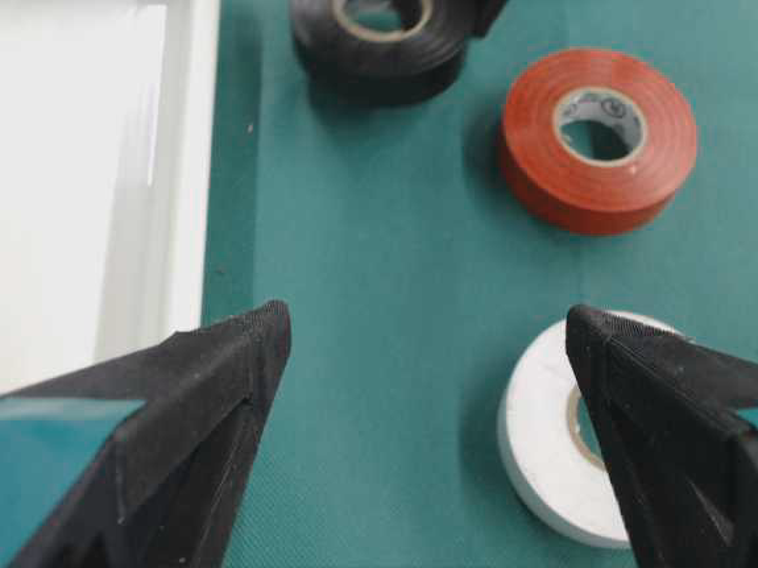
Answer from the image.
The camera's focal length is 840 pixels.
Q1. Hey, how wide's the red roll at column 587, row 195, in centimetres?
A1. roughly 7.3 cm

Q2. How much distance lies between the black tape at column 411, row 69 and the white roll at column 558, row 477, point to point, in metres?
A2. roughly 0.152 m

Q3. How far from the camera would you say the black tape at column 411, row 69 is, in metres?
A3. roughly 0.303 m

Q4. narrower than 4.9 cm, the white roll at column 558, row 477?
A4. yep

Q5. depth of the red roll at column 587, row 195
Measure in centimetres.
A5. roughly 30.4 cm

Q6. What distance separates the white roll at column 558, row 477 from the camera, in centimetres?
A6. roughly 26.0 cm

